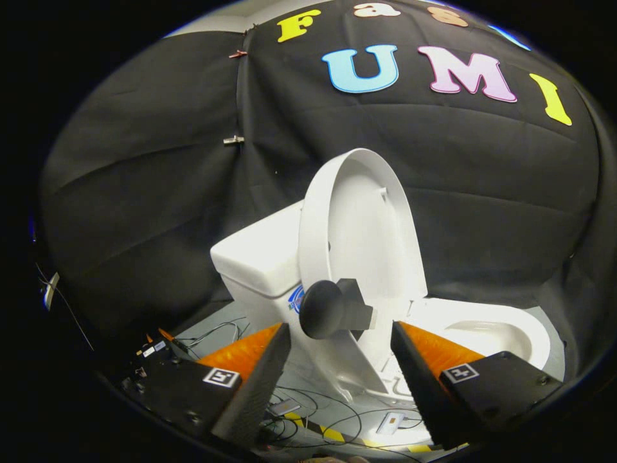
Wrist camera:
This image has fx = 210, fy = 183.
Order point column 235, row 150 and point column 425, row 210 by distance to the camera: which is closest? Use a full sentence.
The nearer to the camera, of point column 235, row 150 and point column 425, row 210, is point column 425, row 210.
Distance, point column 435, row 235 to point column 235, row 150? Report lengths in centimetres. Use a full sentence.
As the crow flies, point column 435, row 235 to point column 235, row 150 is 106.4 cm.
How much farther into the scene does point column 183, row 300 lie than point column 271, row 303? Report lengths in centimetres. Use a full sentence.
The extra depth of point column 183, row 300 over point column 271, row 303 is 76.3 cm.
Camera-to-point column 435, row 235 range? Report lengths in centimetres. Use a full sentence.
Point column 435, row 235 has a depth from the camera of 73.2 cm.
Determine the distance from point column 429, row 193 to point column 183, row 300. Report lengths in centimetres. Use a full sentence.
The straight-line distance between point column 429, row 193 and point column 183, row 300 is 130.0 cm.
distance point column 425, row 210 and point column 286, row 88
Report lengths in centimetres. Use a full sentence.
The distance separating point column 425, row 210 and point column 286, row 88 is roughly 88.6 cm.
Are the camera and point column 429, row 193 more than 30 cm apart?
yes
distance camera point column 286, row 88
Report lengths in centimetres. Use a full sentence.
Relative to the camera, point column 286, row 88 sits at a depth of 76.5 cm.
